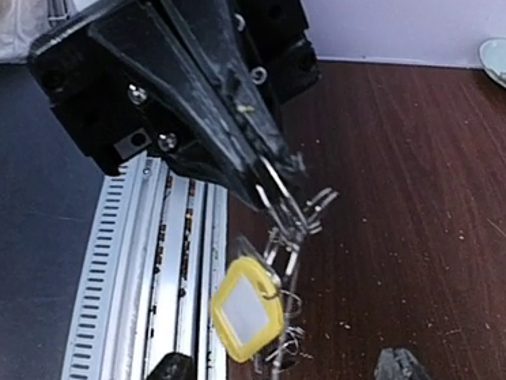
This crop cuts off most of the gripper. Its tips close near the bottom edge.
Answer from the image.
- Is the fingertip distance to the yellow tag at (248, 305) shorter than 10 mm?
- No
